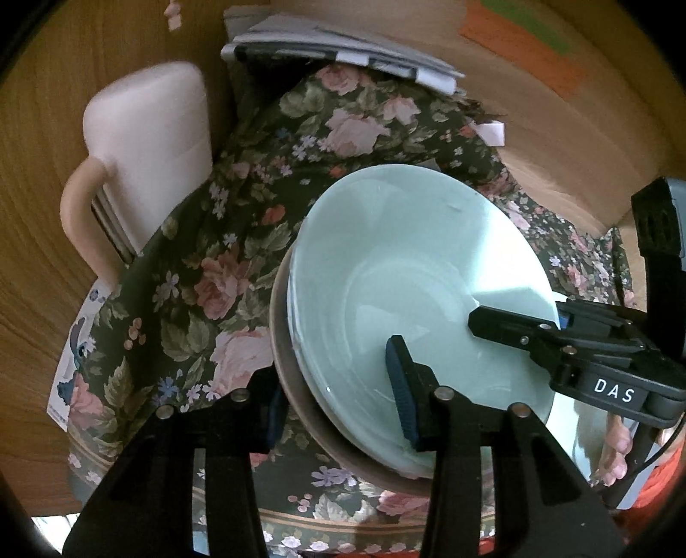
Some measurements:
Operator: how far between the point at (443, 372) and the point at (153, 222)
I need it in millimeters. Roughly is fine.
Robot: 189 millimeters
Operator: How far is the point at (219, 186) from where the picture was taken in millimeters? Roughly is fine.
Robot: 158 millimeters
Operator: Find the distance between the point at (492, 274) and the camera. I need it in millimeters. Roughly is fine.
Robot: 145 millimeters
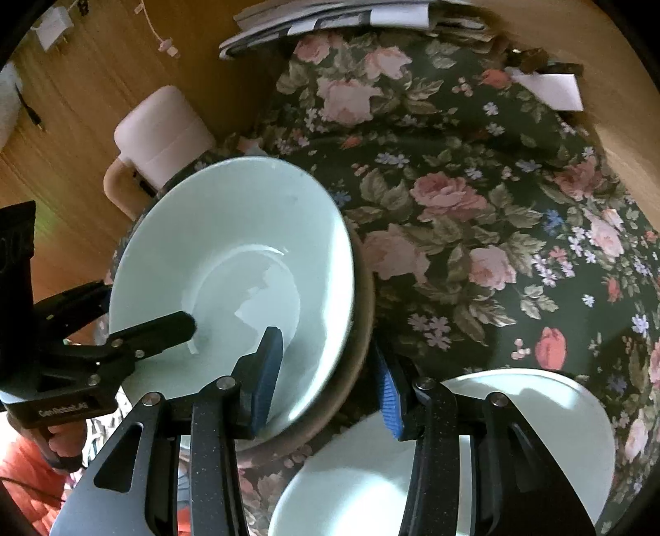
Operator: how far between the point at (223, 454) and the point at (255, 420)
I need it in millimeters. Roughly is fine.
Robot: 19 millimeters
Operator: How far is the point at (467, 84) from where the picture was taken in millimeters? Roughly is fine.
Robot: 121 millimeters
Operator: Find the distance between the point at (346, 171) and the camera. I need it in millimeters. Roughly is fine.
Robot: 208 millimeters
